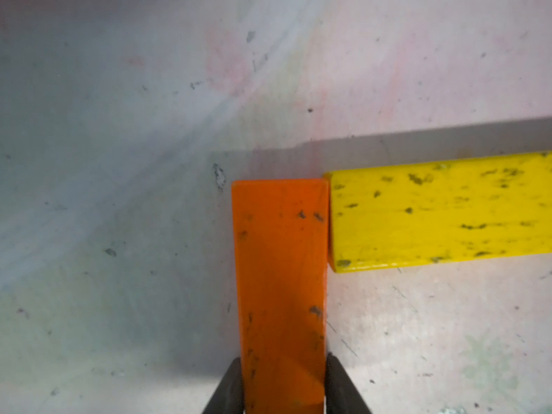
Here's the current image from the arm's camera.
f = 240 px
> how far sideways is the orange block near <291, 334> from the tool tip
right 0.2cm
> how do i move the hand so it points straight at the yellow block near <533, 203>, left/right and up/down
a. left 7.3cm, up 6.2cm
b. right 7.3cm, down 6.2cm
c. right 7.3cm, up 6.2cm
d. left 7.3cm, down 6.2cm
c
